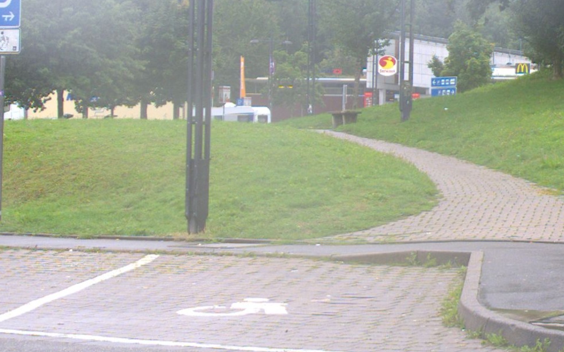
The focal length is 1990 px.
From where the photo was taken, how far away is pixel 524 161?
32.7 metres

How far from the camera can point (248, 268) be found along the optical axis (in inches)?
761

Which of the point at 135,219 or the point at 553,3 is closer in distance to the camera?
the point at 135,219

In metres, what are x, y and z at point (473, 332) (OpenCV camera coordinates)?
(1.33, 1.08, 13.80)

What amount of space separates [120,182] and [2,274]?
28.2 feet

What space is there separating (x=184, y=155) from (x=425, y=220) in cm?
605

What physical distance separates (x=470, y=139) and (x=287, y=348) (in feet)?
83.2

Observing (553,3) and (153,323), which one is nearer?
(153,323)

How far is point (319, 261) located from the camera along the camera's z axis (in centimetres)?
1971

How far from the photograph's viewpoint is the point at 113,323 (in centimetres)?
1500

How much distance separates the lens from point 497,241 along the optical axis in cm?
2060

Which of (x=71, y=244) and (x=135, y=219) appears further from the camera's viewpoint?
(x=135, y=219)

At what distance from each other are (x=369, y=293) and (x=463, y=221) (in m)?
6.66

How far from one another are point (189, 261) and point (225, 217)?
4.28m

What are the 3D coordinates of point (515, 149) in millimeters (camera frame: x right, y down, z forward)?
(4139, -471, 35050)

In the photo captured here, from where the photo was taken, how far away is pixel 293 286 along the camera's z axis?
17498 mm

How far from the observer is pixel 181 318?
15521mm

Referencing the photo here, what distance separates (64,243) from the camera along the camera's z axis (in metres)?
22.3

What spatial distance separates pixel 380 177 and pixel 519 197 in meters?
1.95

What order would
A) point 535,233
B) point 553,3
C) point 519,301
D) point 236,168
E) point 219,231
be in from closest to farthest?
point 519,301, point 535,233, point 219,231, point 236,168, point 553,3

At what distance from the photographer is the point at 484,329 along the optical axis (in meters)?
13.8

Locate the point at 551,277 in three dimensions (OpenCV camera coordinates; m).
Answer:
(2.23, 0.83, 16.39)

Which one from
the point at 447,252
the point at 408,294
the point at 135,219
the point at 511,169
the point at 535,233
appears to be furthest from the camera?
the point at 511,169
